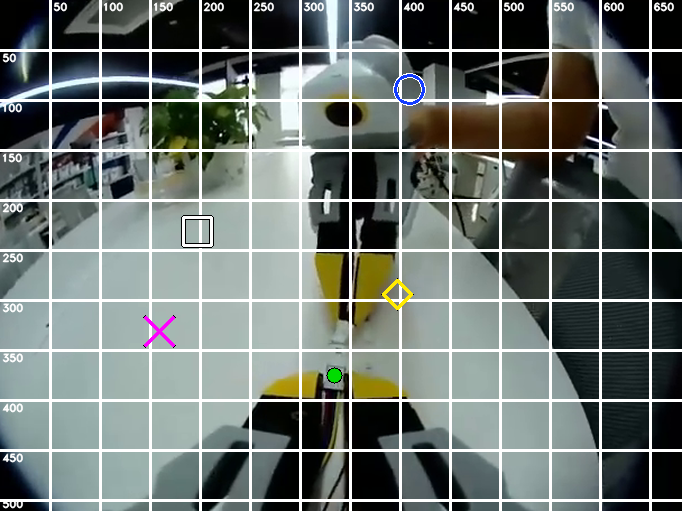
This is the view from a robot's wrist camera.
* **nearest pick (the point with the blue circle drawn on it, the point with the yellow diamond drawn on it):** the point with the blue circle drawn on it
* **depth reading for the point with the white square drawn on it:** 337 millimeters
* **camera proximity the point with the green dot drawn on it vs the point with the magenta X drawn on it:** the point with the green dot drawn on it
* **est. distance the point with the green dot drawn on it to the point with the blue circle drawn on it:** 196 millimeters
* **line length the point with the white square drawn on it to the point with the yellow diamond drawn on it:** 321 millimeters
